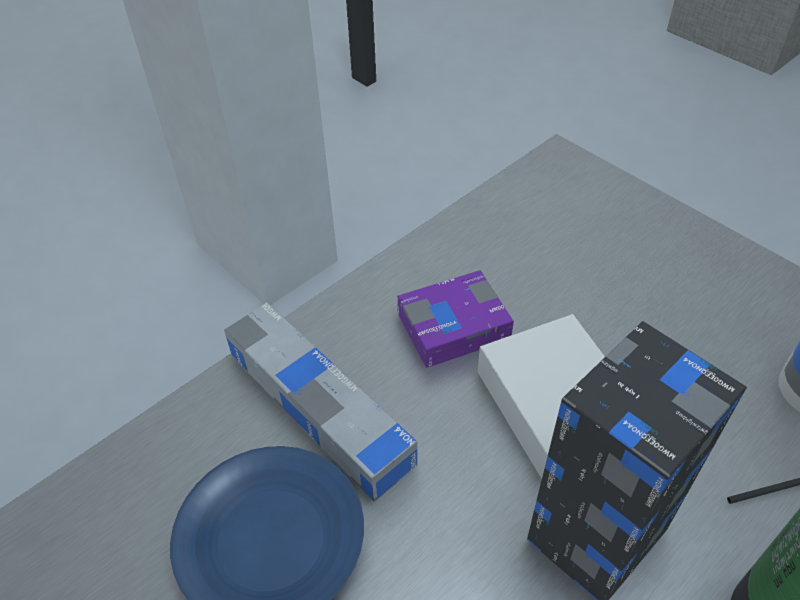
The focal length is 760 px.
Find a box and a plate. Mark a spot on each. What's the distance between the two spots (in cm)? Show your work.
Box: pixel (323, 401), depth ≈ 60.7 cm
Plate: pixel (268, 529), depth ≈ 57.4 cm
Gap in the image plane ≈ 9.9 cm
Depth gap = 60.7 - 57.4 = 3.3 cm
Straight-line distance = sqrt(gap in the image plane^2 + depth gap^2) = sqrt(9.9^2 + 3.3^2) = 10.4 cm
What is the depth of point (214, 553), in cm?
56.1
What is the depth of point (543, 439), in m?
0.582
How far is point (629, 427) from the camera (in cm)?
41.4
